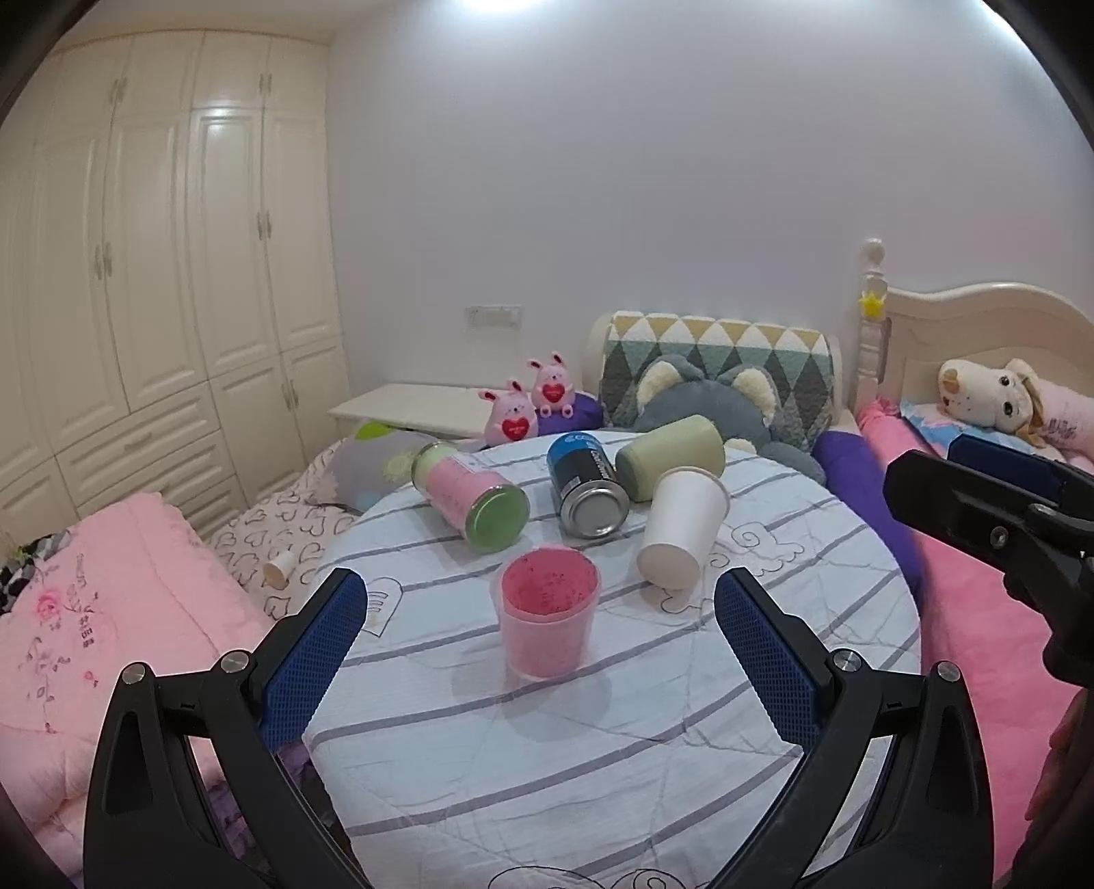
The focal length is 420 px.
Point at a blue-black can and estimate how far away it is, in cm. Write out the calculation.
Position in the image: (594, 505)
Endpoints: (555, 492), (616, 478)
Span in pixels = sqrt((616 - 555)^2 + (492 - 478)^2) = 63 px
Actual span: about 5.9 cm
Distance from the camera = focal length * actual span / span in pixels = 420 * 5.9 / 63 = 39.3 cm
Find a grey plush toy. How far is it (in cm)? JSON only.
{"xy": [738, 403], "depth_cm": 94.5}
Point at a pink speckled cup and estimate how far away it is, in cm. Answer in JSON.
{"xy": [545, 593], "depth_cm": 28.8}
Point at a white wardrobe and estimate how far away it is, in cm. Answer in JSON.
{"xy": [218, 297], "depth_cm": 134.2}
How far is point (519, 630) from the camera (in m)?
0.233
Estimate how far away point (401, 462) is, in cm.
124.3
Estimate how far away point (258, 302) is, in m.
1.534
